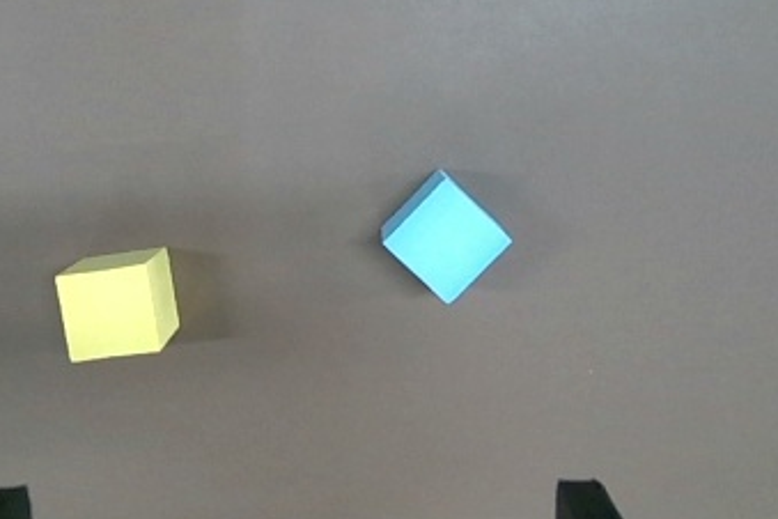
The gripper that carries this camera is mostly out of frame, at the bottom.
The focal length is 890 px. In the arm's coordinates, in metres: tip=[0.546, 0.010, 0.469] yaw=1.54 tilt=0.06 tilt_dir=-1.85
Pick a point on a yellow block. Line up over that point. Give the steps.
Yellow block: at (115, 299)
Spot straight below the gripper: (371, 192)
Offset right in the image ≈ -0.167 m
Offset up in the image ≈ -0.063 m
Image right, in the arm's axes = (cos(yaw), sin(yaw)) = (cos(1.54), sin(1.54)) = (0.031, 1.000)
Image up, in the arm's axes = (-sin(yaw), cos(yaw)) = (-1.000, 0.031)
Move = offset right × image right + offset up × image up = -0.167 × (0.031, 1.000) + (-0.063) × (-1.000, 0.031) = (0.058, -0.169) m
Goal = tip + move = (0.546, 0.010) + (0.058, -0.169) = (0.604, -0.159) m
Length of the move = √(0.058² + (-0.169)²) = 0.179 m
Lined up already (within 0.02 m)? 0.179 ≥ 0.02, so no
